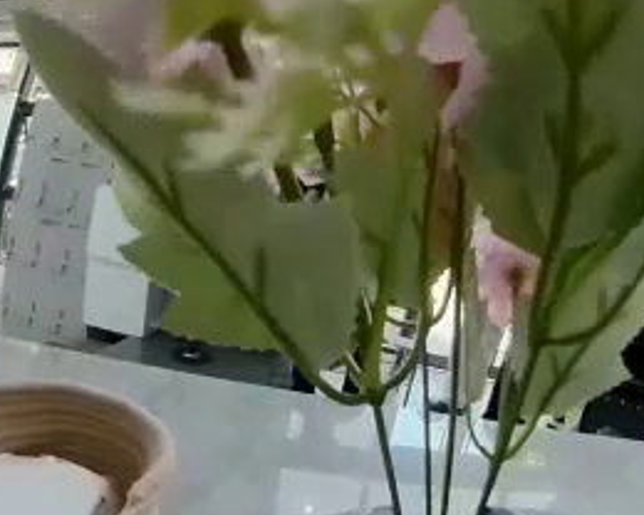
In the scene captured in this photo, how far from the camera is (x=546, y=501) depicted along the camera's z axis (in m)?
0.34

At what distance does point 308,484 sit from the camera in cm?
33.8

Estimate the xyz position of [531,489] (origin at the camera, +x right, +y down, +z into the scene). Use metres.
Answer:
(0.254, 0.296, 0.364)

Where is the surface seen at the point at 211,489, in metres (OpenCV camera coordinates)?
(-0.110, 0.200, 0.305)

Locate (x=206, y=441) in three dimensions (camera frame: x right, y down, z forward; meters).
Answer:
(-0.133, 0.193, 0.385)

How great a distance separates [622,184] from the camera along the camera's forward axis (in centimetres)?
6.1

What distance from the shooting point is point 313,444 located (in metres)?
0.42

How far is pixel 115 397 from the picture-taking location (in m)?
0.26

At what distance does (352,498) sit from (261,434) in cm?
14.1

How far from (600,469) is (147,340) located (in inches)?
125.20

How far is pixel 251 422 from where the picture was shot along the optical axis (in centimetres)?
44.9

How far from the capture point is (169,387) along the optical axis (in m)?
0.50

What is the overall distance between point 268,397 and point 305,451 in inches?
5.85

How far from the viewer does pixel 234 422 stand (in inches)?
17.35

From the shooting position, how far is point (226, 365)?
270.3cm
